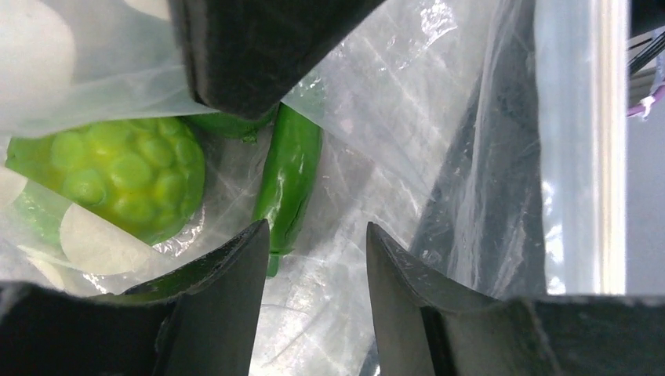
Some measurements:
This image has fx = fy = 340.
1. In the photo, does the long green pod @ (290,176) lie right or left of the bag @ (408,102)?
left
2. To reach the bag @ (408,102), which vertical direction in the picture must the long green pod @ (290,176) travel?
up
